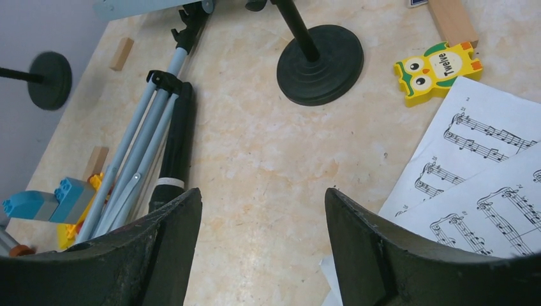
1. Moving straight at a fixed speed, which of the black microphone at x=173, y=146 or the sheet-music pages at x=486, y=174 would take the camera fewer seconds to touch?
The sheet-music pages.
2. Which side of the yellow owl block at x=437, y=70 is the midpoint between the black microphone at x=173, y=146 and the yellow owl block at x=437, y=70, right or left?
Left.
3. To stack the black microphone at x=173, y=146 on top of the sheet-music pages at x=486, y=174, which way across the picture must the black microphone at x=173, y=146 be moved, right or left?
Right.
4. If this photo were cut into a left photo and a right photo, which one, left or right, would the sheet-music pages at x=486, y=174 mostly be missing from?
Left.
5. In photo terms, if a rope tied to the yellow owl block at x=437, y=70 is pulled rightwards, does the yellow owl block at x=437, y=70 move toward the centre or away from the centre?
Away from the centre.
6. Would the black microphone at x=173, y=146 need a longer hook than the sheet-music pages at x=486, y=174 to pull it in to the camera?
Yes.
